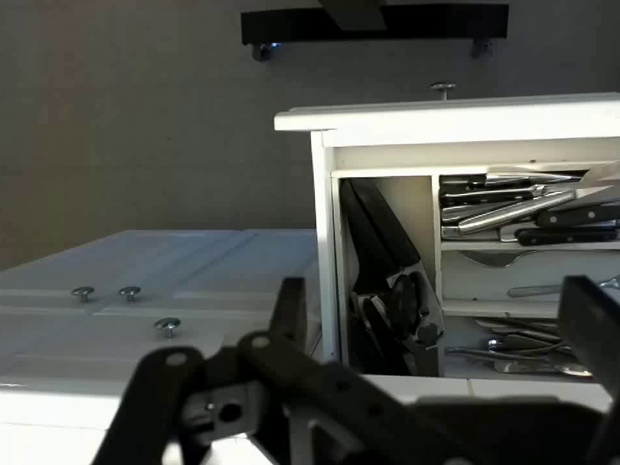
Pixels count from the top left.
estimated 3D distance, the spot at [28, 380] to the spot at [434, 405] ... 20 in
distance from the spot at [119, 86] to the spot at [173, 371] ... 57 in
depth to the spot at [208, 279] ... 31 in
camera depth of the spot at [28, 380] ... 19 in
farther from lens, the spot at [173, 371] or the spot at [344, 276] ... the spot at [344, 276]
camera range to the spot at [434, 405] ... 4 in
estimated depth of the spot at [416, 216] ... 22 in
